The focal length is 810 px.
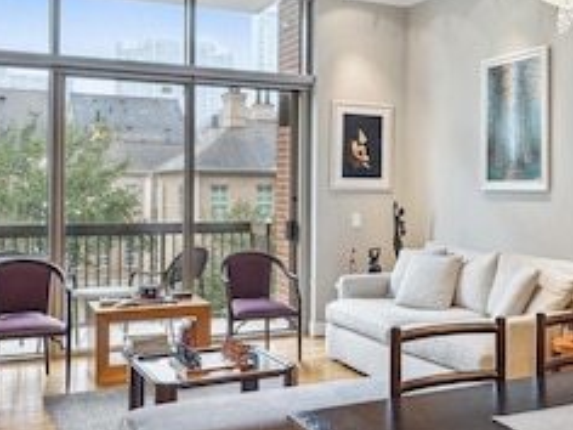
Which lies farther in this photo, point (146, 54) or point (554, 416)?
point (146, 54)

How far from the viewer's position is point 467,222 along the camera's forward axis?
641 cm

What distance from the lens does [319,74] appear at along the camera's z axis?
7047mm

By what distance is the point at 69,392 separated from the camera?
5.53 meters

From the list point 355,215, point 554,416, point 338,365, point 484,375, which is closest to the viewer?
point 554,416

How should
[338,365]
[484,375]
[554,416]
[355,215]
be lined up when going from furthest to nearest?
1. [355,215]
2. [338,365]
3. [484,375]
4. [554,416]

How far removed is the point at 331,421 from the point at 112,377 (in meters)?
3.65

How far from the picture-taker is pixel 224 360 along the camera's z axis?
4.23m

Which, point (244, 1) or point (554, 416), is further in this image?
point (244, 1)

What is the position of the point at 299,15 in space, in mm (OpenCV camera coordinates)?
(143, -1752, 7137)

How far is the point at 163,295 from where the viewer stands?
599cm

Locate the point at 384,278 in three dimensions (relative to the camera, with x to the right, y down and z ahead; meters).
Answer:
(0.80, 0.50, 6.37)

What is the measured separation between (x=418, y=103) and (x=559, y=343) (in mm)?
3501

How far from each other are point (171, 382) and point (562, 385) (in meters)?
1.92

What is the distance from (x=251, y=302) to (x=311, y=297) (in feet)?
3.48

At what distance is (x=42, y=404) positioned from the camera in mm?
5291

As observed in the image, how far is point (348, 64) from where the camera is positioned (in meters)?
7.13

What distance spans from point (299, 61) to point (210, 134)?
1.01 meters

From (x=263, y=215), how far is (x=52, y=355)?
6.44 ft

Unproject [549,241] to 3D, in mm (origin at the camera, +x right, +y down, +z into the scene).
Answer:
(1848, 191, 5432)

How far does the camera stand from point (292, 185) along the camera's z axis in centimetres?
722

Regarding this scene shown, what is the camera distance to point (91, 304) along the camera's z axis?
6155 millimetres

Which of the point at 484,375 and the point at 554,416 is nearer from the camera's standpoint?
the point at 554,416
